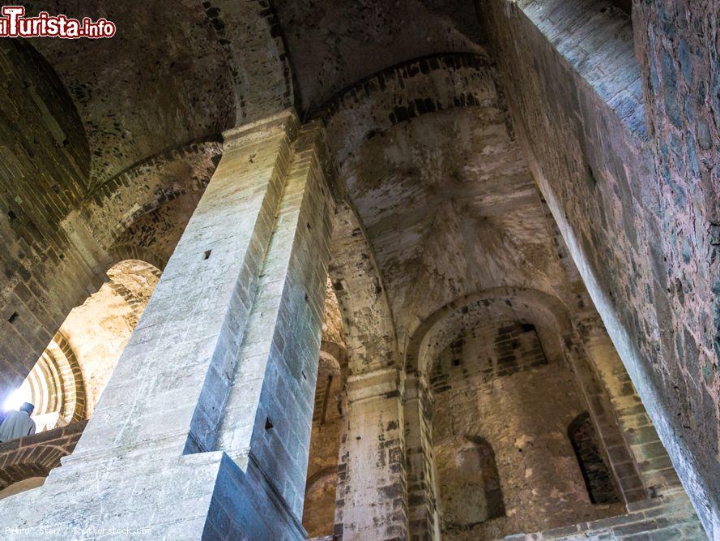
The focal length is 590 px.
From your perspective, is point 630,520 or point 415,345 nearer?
point 630,520

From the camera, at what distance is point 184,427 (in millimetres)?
2857

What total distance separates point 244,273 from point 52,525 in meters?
1.90

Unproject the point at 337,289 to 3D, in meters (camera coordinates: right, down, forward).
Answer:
(-0.33, 0.28, 8.46)

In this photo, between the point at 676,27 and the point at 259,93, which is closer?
the point at 676,27

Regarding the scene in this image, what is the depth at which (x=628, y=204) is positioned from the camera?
2.97 m

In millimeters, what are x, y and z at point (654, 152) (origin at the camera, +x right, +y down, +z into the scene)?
(1167, -468, 2352)

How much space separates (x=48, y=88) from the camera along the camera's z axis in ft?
23.2

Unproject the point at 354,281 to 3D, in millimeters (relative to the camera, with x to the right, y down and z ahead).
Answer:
(-82, 151, 8484)

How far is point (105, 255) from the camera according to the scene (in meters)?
7.11

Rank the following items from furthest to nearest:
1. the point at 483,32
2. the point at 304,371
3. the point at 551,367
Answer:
the point at 551,367 > the point at 483,32 > the point at 304,371

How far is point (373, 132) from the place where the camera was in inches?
294

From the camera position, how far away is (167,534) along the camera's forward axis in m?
2.39

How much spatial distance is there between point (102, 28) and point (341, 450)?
18.7 feet

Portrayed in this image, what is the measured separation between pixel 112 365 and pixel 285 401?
301 inches

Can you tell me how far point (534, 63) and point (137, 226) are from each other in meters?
5.88

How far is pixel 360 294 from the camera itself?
852 centimetres

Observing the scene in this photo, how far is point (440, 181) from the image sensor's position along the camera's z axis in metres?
8.65

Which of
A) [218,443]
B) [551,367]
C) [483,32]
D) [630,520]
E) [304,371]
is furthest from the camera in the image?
[551,367]

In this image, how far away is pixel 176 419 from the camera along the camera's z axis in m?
2.91

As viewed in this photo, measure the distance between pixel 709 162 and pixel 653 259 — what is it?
99 cm

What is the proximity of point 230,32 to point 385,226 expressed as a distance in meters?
3.39
